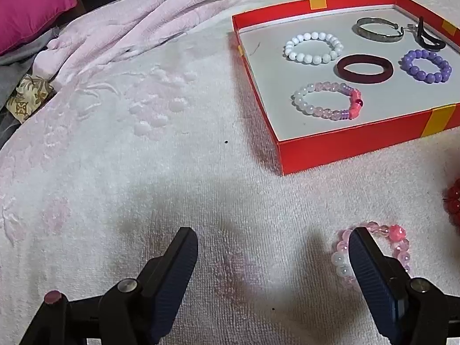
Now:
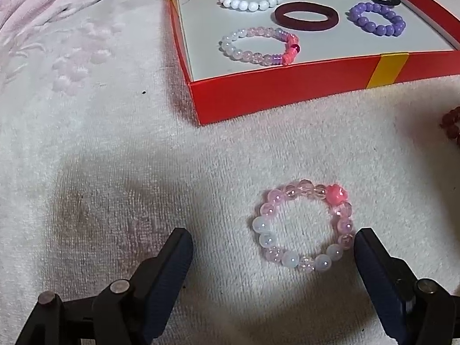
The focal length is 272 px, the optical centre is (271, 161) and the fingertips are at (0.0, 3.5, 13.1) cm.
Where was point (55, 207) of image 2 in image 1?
[151, 241]
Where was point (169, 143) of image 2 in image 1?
[256, 189]
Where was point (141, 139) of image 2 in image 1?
[230, 185]
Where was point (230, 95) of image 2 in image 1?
[309, 150]
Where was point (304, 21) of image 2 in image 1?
[364, 75]
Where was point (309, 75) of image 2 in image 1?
[374, 132]
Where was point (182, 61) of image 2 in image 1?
[266, 119]
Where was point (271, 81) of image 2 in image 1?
[343, 138]
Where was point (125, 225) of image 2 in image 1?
[220, 258]
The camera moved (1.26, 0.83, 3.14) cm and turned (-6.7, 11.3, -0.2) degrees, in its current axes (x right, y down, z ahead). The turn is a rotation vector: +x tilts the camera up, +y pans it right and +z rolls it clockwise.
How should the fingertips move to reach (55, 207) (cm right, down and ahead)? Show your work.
Match in image 1: (151, 241)
Lens distortion: too large to triangulate
Depth ≈ 12.1 cm
Right of the camera ≈ -12.7 cm
Down from the camera ≈ 2.7 cm
Offset = (right, down, depth) - fingertips = (-12.7, 2.7, 12.1) - (0.0, 3.5, 13.1) = (-12.7, -0.8, -1.0) cm
Between the fingers? no
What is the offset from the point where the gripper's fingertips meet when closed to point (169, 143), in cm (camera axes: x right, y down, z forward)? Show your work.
Match in image 1: (256, 189)
Lens distortion: too large to triangulate
Depth ≈ 15.0 cm
Right of the camera ≈ -5.9 cm
Down from the camera ≈ -1.0 cm
Offset = (right, down, depth) - fingertips = (-5.9, -1.0, 15.0) - (0.0, 3.5, 13.1) = (-5.9, -4.5, 1.9) cm
Between the fingers? no
